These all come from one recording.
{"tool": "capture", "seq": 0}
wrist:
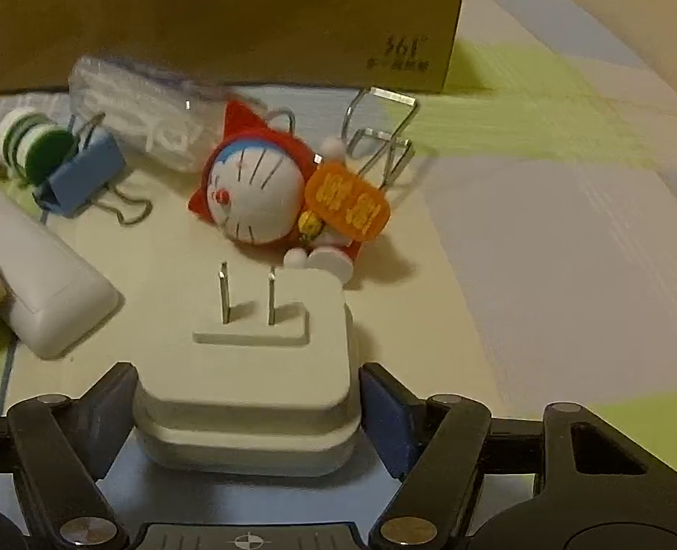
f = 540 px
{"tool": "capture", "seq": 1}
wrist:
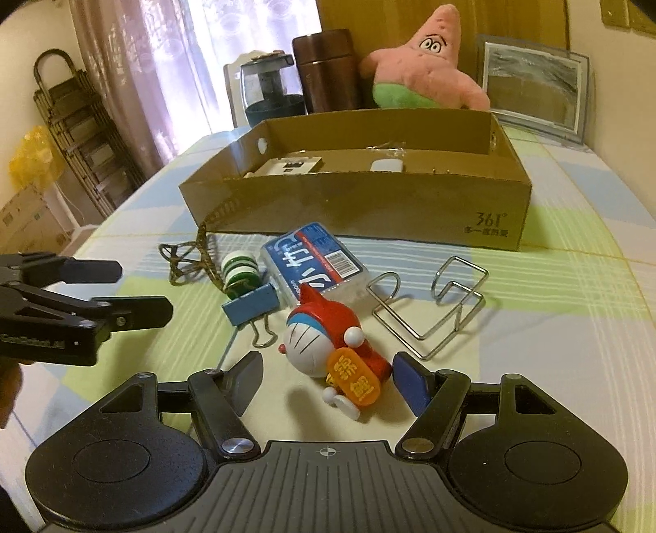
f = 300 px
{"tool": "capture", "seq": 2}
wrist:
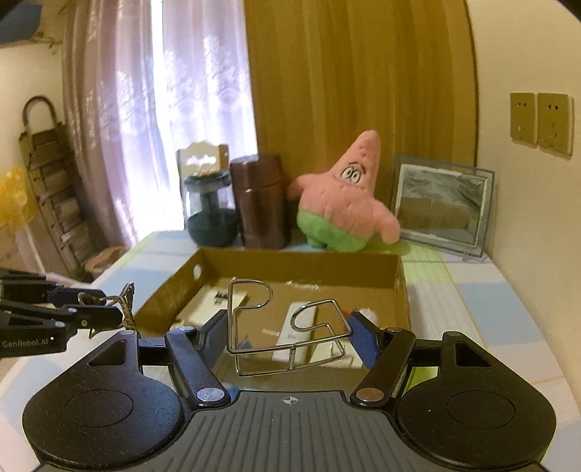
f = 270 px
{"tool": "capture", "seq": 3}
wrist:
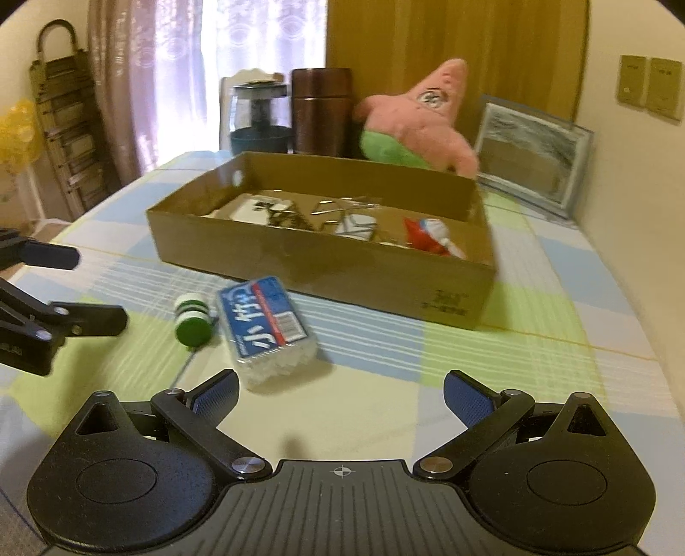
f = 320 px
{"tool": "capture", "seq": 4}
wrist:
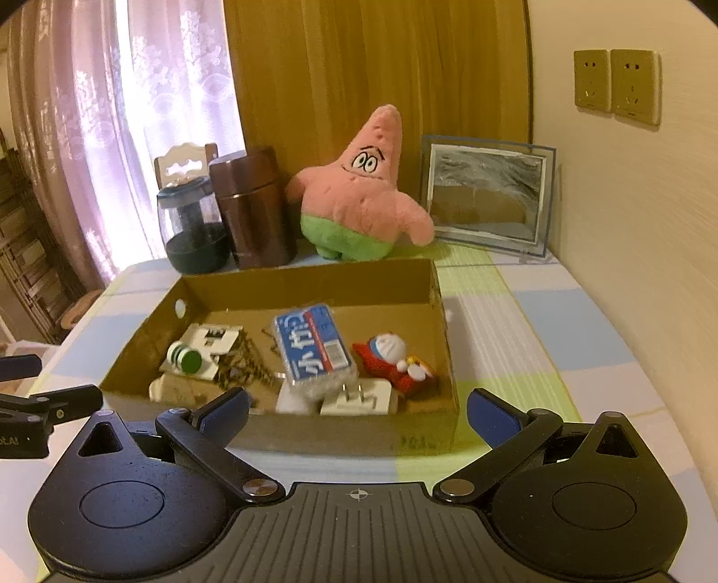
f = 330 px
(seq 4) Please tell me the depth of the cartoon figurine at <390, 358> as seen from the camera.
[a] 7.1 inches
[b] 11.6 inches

b

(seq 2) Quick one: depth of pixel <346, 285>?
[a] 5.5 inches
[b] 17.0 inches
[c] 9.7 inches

b

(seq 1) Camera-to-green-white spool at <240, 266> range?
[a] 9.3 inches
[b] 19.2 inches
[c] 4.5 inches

a

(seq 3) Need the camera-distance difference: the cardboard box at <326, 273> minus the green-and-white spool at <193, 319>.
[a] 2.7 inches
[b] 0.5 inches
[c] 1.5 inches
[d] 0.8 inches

c

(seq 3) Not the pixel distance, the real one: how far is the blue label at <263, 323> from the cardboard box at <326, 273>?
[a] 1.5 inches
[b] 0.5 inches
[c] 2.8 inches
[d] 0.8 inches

c

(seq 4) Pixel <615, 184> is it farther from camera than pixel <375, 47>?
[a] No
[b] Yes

a

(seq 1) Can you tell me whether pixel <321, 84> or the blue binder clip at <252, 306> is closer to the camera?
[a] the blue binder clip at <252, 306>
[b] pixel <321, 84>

a

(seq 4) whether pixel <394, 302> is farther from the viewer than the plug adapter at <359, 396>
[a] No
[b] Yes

b

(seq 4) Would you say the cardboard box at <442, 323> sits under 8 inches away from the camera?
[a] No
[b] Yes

a

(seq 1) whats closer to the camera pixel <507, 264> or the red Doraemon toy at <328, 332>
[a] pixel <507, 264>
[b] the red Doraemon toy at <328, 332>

b

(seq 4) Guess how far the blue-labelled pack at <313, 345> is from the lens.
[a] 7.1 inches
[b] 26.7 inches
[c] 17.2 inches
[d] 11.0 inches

d

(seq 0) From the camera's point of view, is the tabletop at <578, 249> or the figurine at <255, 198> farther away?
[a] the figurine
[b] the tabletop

b

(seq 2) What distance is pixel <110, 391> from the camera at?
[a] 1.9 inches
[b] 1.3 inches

a

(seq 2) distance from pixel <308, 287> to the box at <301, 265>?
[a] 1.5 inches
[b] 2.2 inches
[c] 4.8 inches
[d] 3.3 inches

a

